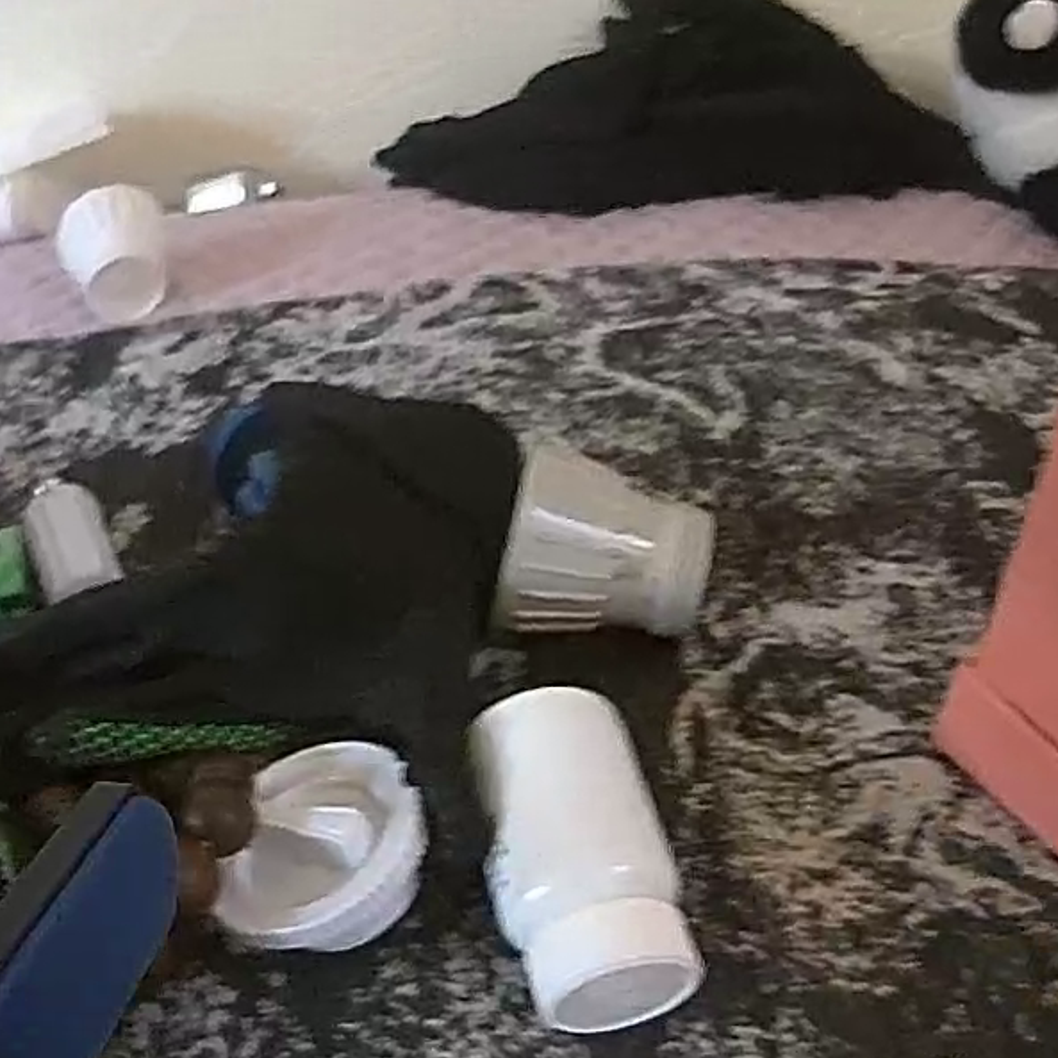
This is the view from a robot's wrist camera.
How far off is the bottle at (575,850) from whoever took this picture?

roughly 0.240 m

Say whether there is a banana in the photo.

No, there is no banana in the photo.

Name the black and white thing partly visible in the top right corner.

a panda plush toy

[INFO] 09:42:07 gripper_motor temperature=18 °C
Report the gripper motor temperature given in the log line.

18 °C

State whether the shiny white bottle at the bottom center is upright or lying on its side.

lying on its side

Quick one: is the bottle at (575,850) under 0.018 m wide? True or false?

false

